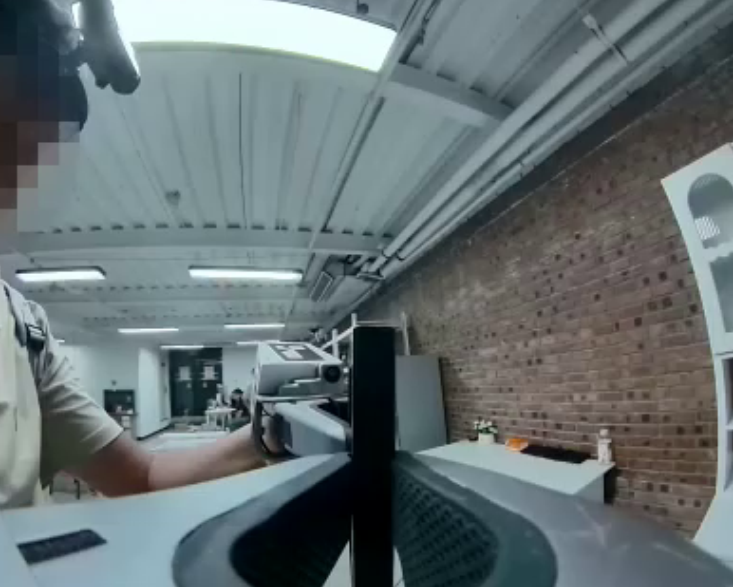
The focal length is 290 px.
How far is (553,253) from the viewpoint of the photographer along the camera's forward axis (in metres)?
1.631

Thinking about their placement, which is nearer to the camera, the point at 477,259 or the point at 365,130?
the point at 365,130

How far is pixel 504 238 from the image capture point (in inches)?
80.40

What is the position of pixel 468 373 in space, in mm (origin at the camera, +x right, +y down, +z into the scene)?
(906, 704, 2407)

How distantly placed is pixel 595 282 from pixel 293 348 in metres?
1.728

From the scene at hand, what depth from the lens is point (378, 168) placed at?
2.308 m

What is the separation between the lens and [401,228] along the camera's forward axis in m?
3.136

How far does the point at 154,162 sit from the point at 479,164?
2346 millimetres

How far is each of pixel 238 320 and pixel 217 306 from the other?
390 mm

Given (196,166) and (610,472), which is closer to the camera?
(610,472)

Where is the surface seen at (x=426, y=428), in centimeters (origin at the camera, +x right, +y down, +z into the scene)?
(56.8, 127.3, 250.8)

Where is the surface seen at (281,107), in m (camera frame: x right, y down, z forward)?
(-0.531, -1.181, 1.624)

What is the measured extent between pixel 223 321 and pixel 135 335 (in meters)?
2.028

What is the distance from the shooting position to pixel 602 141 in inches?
49.61

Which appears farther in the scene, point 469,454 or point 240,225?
point 240,225

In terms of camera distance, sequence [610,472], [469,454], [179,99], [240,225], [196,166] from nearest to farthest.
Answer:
[610,472] → [179,99] → [469,454] → [196,166] → [240,225]

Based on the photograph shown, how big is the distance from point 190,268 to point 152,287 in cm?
174.9

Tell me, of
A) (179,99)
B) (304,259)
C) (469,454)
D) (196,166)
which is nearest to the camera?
(179,99)

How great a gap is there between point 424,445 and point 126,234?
369.6 cm

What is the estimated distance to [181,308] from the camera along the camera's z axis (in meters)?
4.196

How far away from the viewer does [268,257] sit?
3.649 meters

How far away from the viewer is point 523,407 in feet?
5.917

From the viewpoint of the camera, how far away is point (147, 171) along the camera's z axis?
74.94 inches
